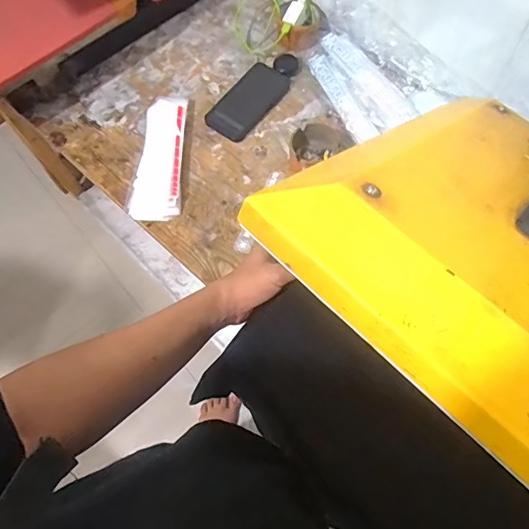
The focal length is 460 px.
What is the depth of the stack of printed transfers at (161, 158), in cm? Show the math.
Edges: (161, 98), (153, 221)
Real size across the view ≈ 21.4 cm
Size in pixels = √((161 - 153)² + (221 - 98)²) = 123 px
Depth = focal length × real size / size in pixels = 460 × 21.4 / 123 = 80.0 cm
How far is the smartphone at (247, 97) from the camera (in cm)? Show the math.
Edges: (277, 71), (218, 133)
Real size across the view ≈ 15.8 cm
Size in pixels = √((277 - 218)² + (133 - 71)²) = 86 px
Depth = focal length × real size / size in pixels = 460 × 15.8 / 86 = 84.5 cm
